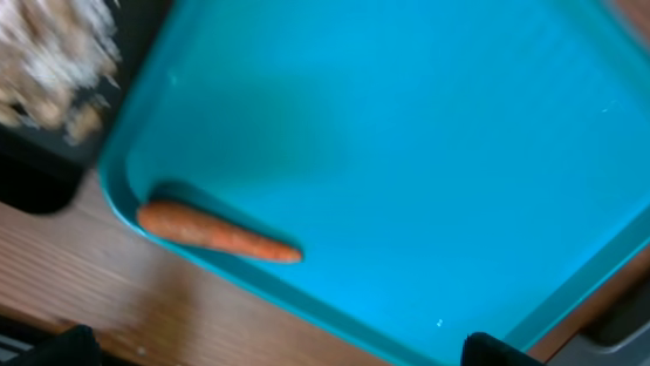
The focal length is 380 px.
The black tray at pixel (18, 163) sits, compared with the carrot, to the left in the photo.
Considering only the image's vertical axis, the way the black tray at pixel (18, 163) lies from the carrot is up.
